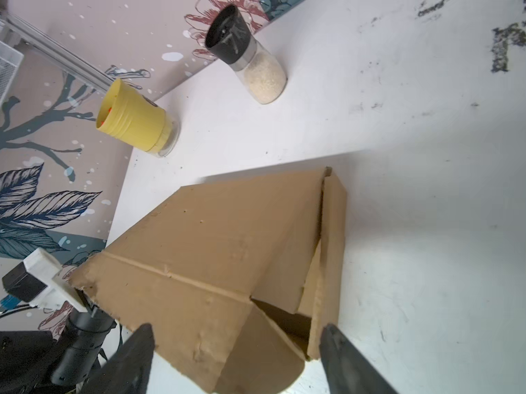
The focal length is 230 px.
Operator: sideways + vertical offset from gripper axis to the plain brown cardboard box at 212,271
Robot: Shift 1.7 centimetres to the left and 3.3 centimetres down.
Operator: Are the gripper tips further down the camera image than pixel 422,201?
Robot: Yes.
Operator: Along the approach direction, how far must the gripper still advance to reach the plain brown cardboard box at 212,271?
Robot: Something like 7.2 centimetres.
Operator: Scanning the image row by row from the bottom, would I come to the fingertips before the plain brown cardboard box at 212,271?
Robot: Yes.
